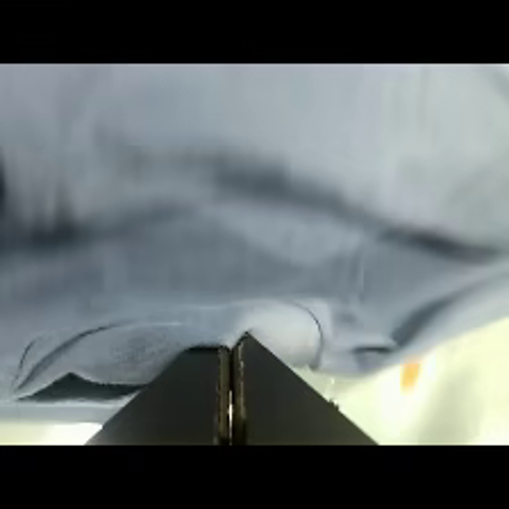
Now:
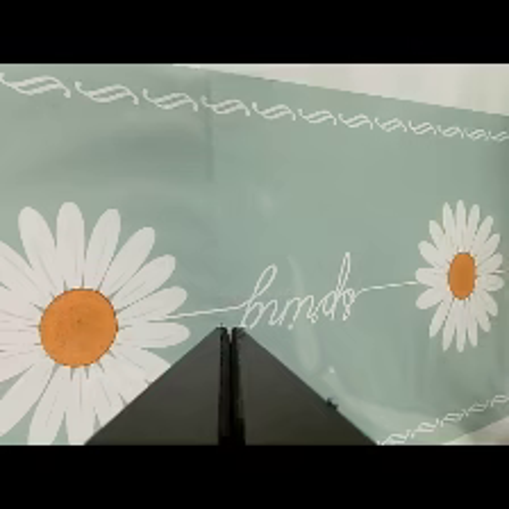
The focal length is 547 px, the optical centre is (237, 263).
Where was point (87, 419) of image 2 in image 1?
out of view
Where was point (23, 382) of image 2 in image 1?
out of view
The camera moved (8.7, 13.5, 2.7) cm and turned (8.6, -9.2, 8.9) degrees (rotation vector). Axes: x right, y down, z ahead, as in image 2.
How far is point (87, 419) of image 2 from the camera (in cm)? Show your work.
In image 1: out of view, so can't triangulate
Depth ≈ 26.7 cm
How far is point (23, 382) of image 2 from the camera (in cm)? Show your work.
In image 1: out of view, so can't triangulate
Depth ≈ 24.9 cm
